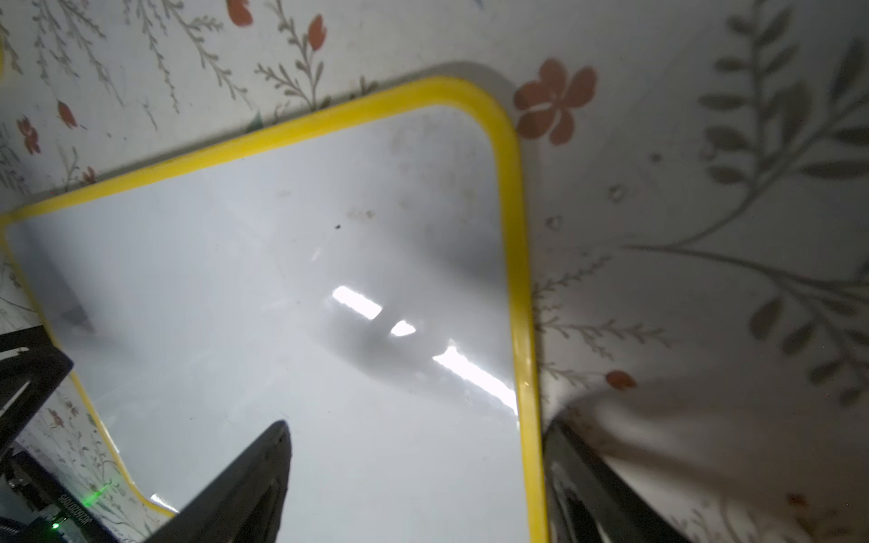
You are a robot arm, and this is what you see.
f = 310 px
Could you tell me the side and height adjustment to line the gripper up with the whiteboard at (283, 235)?
1: left: 0.048 m / down: 0.050 m 2: right: 0.048 m / down: 0.050 m 3: left: 0.048 m / up: 0.050 m 4: right: 0.048 m / up: 0.050 m
3
Tell me whether the jaws would still fall short of the whiteboard at (283, 235) once pushed 0.02 m along their axis.
1: Yes 2: No
1
